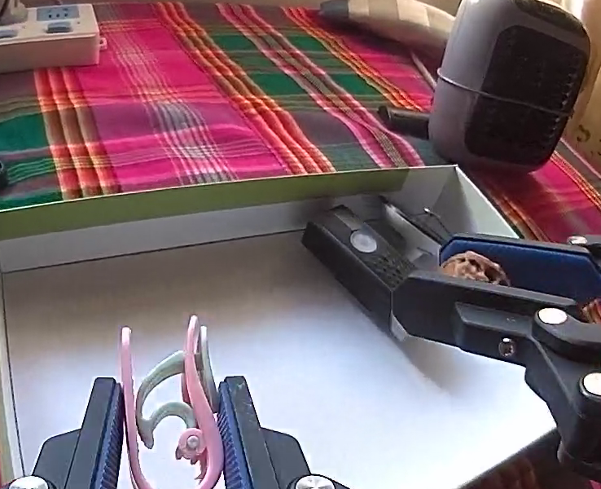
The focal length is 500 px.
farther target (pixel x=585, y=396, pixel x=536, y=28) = pixel x=536, y=28
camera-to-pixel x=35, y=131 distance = 256 mm
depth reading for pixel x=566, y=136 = 494 mm
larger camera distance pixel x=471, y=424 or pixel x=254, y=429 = pixel x=471, y=424
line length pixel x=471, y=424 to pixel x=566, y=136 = 416 mm
